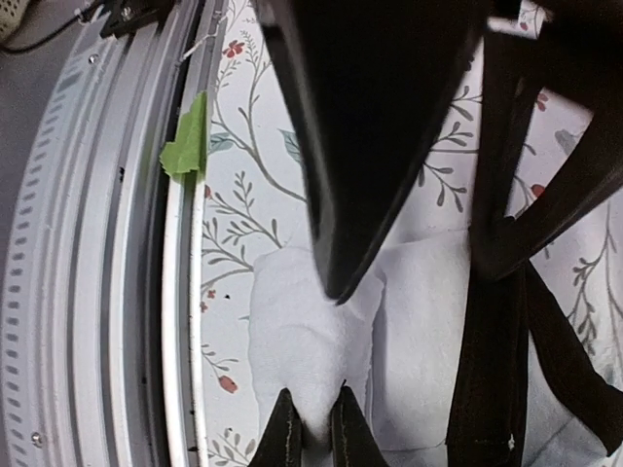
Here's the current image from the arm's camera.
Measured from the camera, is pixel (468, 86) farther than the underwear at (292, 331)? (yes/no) yes
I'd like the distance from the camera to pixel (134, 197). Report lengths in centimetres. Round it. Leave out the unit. 16
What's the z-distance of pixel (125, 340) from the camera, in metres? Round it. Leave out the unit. 0.14
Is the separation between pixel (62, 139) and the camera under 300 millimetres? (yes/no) yes
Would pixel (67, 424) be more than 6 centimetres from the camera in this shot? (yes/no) yes
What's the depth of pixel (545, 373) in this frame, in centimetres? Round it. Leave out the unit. 10
